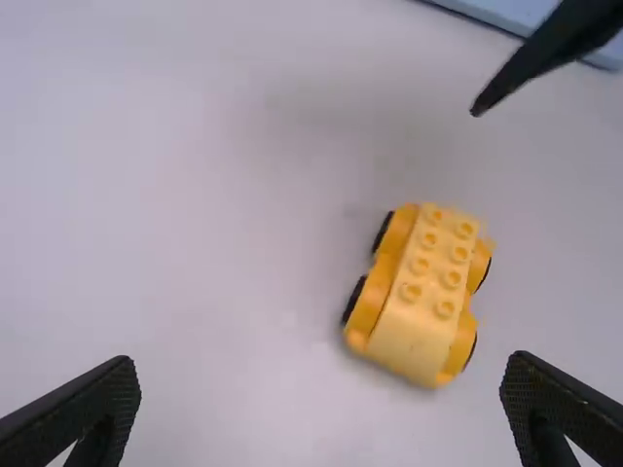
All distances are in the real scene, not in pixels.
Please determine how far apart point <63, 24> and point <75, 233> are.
Around 8.5 inches
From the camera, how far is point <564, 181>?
Around 11.3 inches
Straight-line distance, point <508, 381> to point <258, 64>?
Around 11.8 inches
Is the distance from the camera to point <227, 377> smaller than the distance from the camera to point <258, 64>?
Yes
